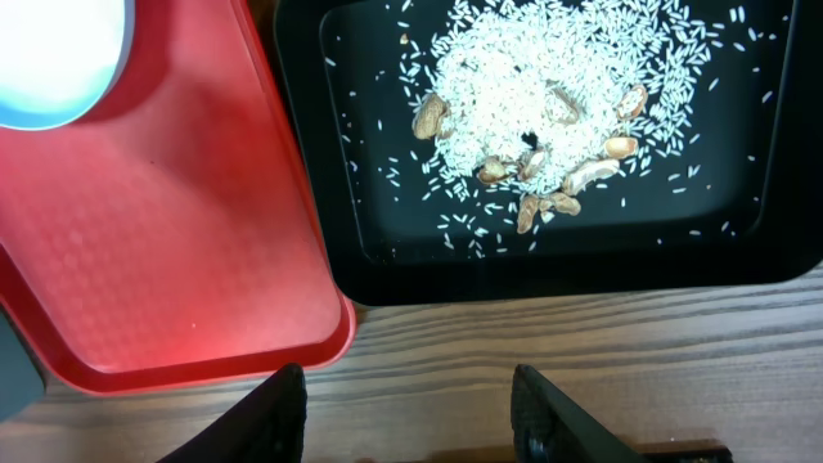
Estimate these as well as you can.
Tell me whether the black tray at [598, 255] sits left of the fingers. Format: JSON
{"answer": false}
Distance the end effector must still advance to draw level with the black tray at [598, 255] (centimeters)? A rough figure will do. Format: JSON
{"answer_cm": 16}
